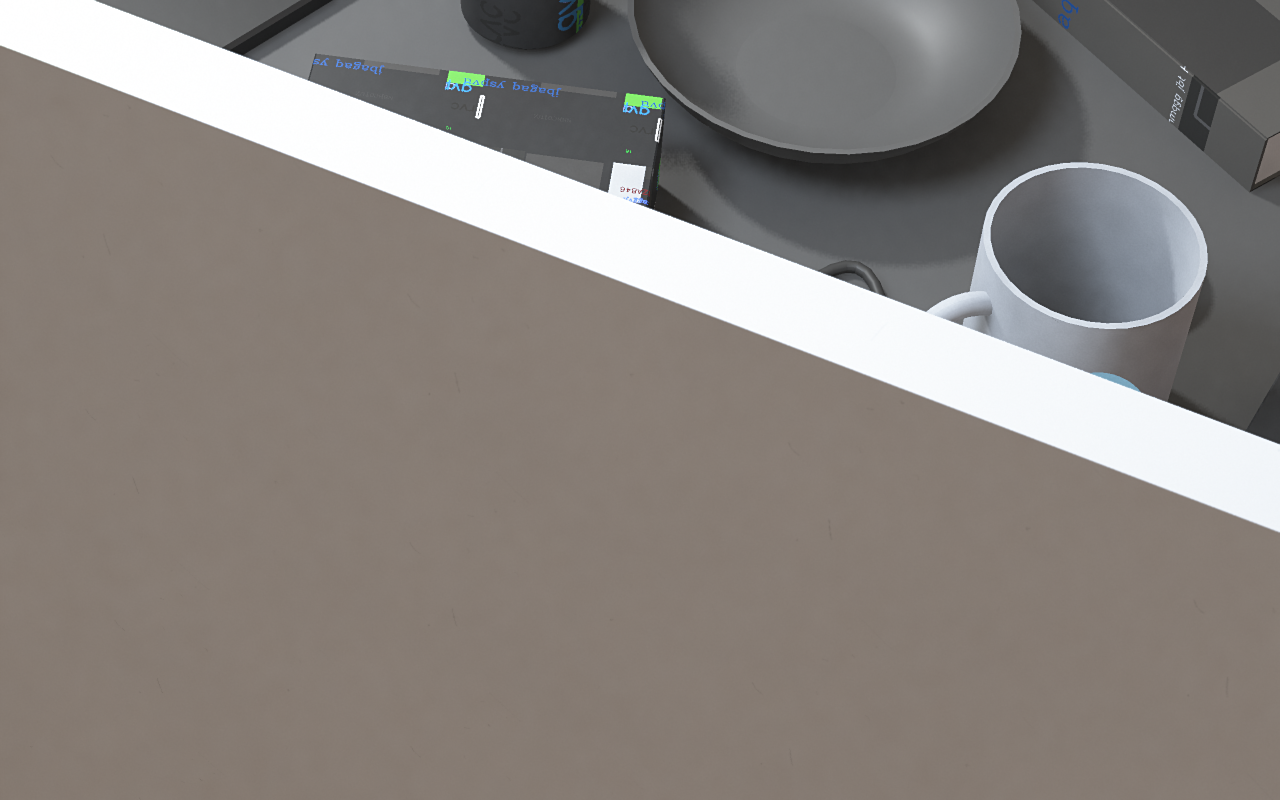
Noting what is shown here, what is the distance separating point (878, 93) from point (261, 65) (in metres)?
0.821

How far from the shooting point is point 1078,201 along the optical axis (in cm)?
126.0

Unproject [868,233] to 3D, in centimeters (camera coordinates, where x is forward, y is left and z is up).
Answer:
(136.0, -10.3, 7.5)

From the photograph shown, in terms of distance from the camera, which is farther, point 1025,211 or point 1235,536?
point 1025,211

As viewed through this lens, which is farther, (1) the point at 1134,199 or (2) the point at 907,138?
(2) the point at 907,138

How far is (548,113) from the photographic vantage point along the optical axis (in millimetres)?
1319

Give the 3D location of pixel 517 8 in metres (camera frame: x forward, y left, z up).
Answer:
(1.395, 0.057, 0.181)

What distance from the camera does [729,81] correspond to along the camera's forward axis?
141.1 cm

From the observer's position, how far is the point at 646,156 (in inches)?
51.39

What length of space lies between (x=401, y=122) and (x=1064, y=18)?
2.909ft

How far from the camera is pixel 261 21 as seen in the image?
4.619 feet

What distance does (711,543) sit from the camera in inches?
24.90

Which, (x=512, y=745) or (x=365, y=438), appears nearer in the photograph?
(x=365, y=438)

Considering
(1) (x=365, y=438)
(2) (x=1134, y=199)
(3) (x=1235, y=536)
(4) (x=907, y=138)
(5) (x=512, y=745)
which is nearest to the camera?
(3) (x=1235, y=536)

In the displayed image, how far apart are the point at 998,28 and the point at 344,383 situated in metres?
0.808

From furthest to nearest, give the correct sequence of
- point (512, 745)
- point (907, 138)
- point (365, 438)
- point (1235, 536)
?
point (907, 138), point (512, 745), point (365, 438), point (1235, 536)

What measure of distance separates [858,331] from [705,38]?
2.819ft

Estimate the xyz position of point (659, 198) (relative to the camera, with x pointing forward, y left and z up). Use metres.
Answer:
(1.366, -0.009, 0.091)

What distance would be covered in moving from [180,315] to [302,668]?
0.399 ft

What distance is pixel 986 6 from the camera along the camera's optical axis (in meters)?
1.416

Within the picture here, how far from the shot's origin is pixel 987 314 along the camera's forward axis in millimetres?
1219

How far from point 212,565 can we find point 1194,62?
781 millimetres

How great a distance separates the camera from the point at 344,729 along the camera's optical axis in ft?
2.479
